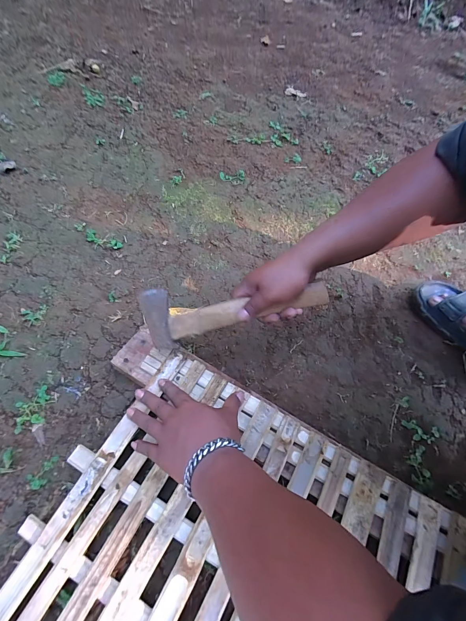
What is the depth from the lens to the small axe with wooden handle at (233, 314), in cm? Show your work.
Edge pixels: (139, 308), (329, 300)
True size parallel to the image plane: about 28.1 cm
Size in the image = sqrt((329 - 139)^2 + (308 - 300)^2) = 190 px
Focal length: about 290 px
Distance = focal length * true size / size in the image = 290 * 28.1 / 190 = 42.9 cm
